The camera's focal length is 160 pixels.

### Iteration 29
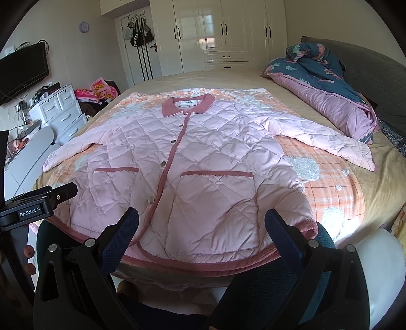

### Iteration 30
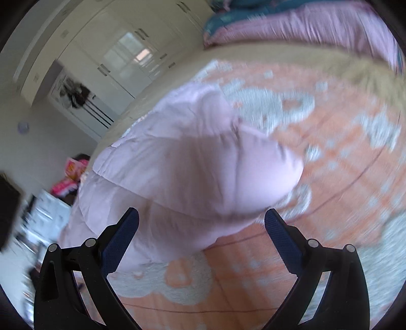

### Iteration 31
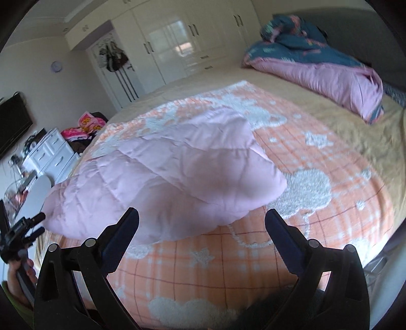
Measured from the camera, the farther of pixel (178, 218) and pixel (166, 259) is pixel (166, 259).
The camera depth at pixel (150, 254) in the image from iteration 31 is 0.7 feet.
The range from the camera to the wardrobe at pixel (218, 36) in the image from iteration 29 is 6.4 feet.
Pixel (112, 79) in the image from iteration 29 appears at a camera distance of 7.8 feet.
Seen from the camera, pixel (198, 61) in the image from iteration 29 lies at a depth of 7.6 feet.
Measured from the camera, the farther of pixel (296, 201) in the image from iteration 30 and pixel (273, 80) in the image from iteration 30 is pixel (273, 80) in the image from iteration 30.
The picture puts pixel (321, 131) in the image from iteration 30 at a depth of 0.5 feet.
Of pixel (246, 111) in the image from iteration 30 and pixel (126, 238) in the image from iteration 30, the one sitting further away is pixel (246, 111) in the image from iteration 30.
